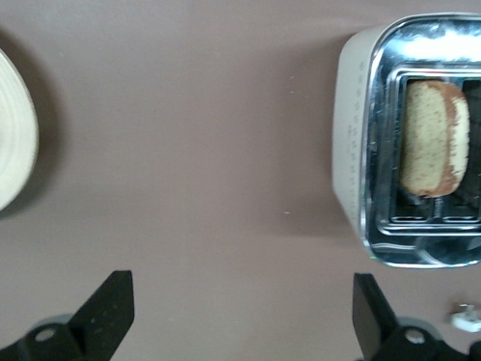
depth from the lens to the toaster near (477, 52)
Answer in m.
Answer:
0.331 m.
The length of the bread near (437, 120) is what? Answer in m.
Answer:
0.103 m.
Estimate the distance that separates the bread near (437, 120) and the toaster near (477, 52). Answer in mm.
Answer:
76 mm.
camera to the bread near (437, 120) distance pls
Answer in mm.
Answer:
318 mm.
